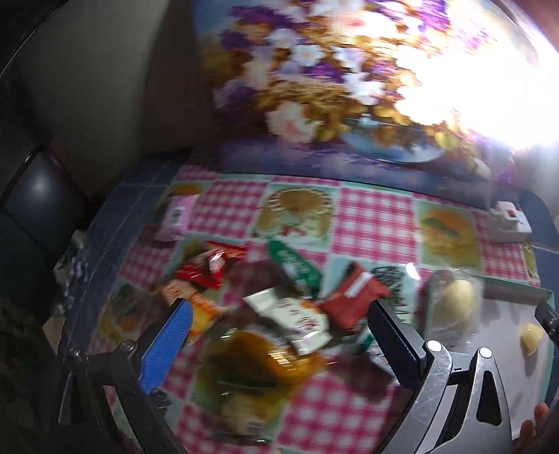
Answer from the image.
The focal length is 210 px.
Carrying the pink packet located at (178, 217) to the white packet located at (297, 318) means a horizontal move to the right in the frame.
If the robot picked up the orange packet located at (269, 360), it would carry it to the pink packet located at (178, 217) by moving it to the left in the frame.
The answer for where the pink packet located at (178, 217) is vertically in the image relative to the red packet located at (353, 297) is up.
Pushing the pink packet located at (178, 217) to the red packet located at (353, 297) moves it, in depth from the camera, closer
Which way the pink packet located at (178, 217) moves to reach the green packet located at (297, 262), left or right in the image: right.
In the photo, the orange packet located at (269, 360) appears, relative to the red packet located at (353, 297), more to the left.
